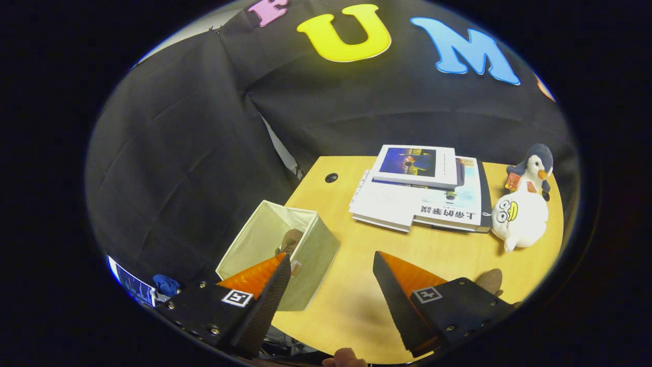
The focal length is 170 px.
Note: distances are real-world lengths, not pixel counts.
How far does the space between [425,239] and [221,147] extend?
100.0cm

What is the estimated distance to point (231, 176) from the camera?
2.760 feet

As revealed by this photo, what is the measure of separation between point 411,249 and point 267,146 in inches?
38.69

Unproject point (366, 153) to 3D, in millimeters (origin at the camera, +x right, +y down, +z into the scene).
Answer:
(185, -162, 755)

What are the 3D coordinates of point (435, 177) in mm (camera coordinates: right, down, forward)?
(274, -19, 364)

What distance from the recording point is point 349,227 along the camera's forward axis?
0.49 meters

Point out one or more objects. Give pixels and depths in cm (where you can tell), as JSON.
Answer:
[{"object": "penguin plush", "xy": [536, 170]}, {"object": "white plush toy", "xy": [518, 219]}, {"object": "brown shoe", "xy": [291, 240], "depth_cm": 47.0}]

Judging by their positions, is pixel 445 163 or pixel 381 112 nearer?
pixel 445 163

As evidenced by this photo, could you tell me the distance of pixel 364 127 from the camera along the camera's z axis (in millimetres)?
656

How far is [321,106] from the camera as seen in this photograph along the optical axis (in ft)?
2.21

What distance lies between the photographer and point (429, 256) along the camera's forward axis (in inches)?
12.45

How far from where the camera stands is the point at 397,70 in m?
0.40

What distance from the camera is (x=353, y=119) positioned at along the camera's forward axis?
0.65 metres

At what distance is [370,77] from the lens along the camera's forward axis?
47.0 cm

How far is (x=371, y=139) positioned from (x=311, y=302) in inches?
27.89

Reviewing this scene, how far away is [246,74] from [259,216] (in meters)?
0.88

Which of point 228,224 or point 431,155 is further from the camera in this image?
point 228,224

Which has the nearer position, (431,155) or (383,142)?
(431,155)
